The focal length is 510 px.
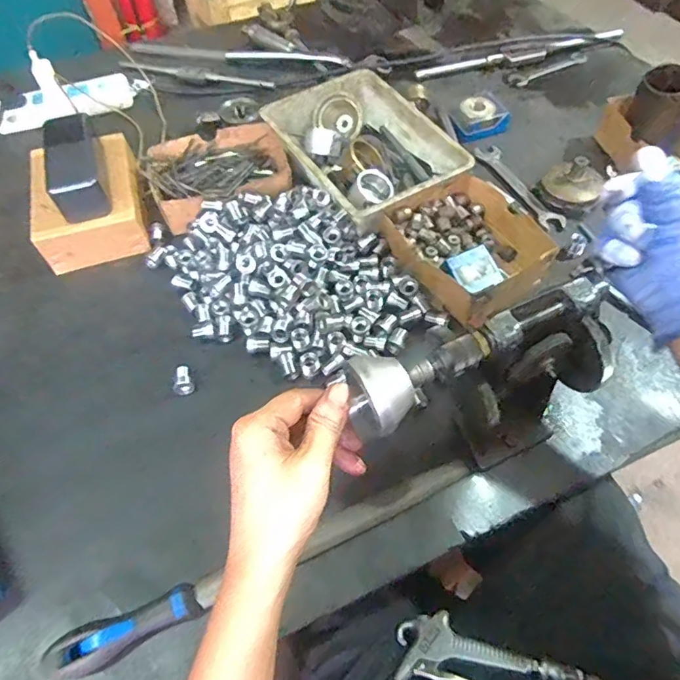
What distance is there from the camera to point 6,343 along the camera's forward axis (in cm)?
57.5

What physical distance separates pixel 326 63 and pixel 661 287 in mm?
670

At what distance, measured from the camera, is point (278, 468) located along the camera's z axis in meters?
0.29

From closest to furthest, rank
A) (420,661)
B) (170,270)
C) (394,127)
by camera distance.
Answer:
(420,661)
(170,270)
(394,127)

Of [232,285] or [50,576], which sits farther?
[232,285]

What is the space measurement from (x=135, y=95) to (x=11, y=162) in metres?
0.21

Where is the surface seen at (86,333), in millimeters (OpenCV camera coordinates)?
(-285, -7, 570)

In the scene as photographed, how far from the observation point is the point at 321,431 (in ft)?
0.99

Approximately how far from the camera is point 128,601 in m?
0.41

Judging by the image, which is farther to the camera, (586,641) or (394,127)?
(394,127)

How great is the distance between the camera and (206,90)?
82.7cm

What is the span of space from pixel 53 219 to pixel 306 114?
1.152ft

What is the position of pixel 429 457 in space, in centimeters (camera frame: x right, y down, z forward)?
(8.7, 11.4, 49.4)

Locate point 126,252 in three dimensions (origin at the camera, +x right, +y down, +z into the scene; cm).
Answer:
(-26.2, -10.7, 62.1)

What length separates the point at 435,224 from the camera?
60.8cm

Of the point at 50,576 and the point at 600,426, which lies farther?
the point at 600,426

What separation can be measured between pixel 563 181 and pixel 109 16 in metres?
2.08

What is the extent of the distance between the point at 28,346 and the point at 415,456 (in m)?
0.44

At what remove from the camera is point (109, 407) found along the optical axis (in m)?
0.52

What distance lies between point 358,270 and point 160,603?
37.9 centimetres

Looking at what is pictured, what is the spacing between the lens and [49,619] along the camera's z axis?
414 millimetres

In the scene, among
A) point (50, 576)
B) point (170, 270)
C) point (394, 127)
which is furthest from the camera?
point (394, 127)

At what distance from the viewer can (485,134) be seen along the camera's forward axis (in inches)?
28.37
